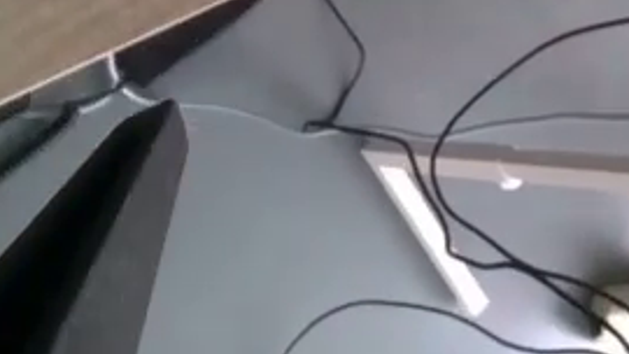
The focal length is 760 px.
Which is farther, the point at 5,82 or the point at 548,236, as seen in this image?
the point at 548,236

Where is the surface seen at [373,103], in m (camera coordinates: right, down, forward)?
(0.097, -0.117, 1.201)

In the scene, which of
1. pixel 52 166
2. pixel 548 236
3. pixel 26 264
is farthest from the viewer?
pixel 548 236

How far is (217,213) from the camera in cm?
112.3

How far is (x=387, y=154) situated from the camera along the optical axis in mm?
1180

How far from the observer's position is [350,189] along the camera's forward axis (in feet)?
3.941

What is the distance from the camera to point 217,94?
3.605 ft

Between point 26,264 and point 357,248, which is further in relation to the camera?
point 357,248

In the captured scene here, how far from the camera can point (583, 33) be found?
136.5cm

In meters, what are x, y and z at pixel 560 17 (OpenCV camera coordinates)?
(0.448, -0.292, 1.330)

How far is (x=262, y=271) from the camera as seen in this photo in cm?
116.0

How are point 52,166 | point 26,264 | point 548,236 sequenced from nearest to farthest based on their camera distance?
1. point 26,264
2. point 52,166
3. point 548,236

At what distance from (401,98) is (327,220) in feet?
0.750

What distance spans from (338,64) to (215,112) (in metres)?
0.206

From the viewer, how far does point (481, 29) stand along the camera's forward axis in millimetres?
1266

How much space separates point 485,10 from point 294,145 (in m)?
0.414

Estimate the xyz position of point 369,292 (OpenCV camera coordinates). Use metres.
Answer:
(0.092, 0.186, 1.237)

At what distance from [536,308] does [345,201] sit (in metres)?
0.468

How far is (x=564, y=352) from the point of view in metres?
1.409

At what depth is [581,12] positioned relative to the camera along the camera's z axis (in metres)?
1.349

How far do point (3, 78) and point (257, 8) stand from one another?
82.8cm

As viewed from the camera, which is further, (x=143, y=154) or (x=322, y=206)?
(x=322, y=206)

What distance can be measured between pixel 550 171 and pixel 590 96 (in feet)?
2.294
